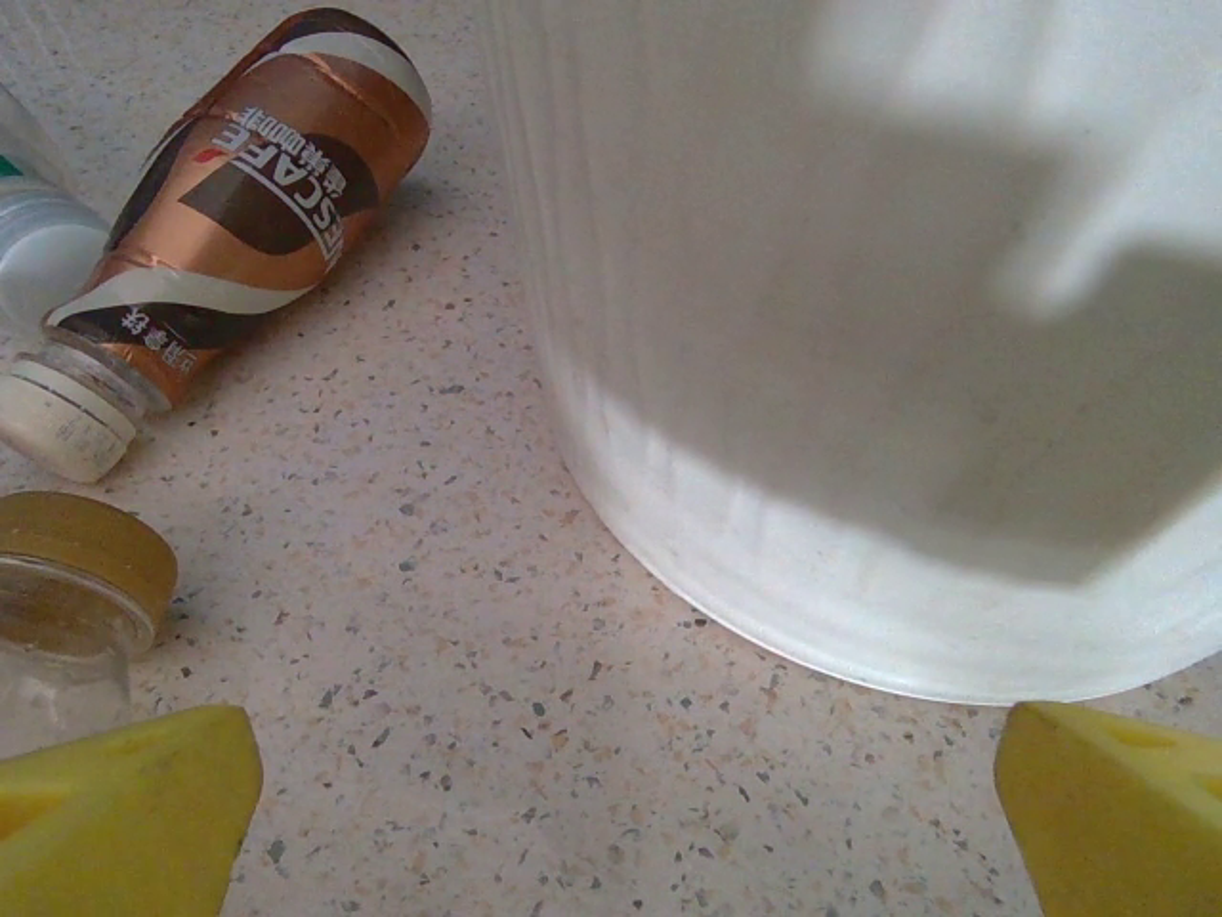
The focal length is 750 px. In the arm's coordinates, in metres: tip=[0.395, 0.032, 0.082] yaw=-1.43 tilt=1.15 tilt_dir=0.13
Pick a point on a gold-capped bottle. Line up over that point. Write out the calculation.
Gold-capped bottle: at (67, 575)
Spot straight below the gripper: (612, 869)
Gap right in the picture ~ -0.106 m
Gap up in the picture ~ 0.042 m
Picture right, in the arm's axes = (cos(yaw), sin(yaw)) = (cos(-1.43), sin(-1.43)) = (0.140, -0.990)
Picture up, in the arm's axes = (-sin(yaw), cos(yaw)) = (0.990, 0.140)
Move = gap right * picture right + gap up * picture up = -0.106 * (0.140, -0.990) + 0.042 * (0.990, 0.140) = (0.027, 0.111) m
New position = tip + move = (0.395, 0.032) + (0.027, 0.111) = (0.422, 0.143) m
Distance to move = sqrt(0.027**2 + 0.111**2) = 0.114 m
Lined up before the move (within 0.02 m)? 0.114 >= 0.02, so no
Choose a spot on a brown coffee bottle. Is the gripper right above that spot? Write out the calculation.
Brown coffee bottle: at (249, 193)
Spot straight below the gripper: (612, 869)
Gap right in the picture ~ -0.105 m
Gap up in the picture ~ 0.159 m
Picture right, in the arm's axes = (cos(yaw), sin(yaw)) = (cos(-1.43), sin(-1.43)) = (0.140, -0.990)
Picture up, in the arm's axes = (-sin(yaw), cos(yaw)) = (0.990, 0.140)
Move = gap right * picture right + gap up * picture up = -0.105 * (0.140, -0.990) + 0.159 * (0.990, 0.140) = (0.143, 0.126) m
New position = tip + move = (0.395, 0.032) + (0.143, 0.126) = (0.538, 0.158) m
Distance to move = sqrt(0.143**2 + 0.126**2) = 0.191 m
Lined up (within 0.02 m)? 0.191 >= 0.02, so no
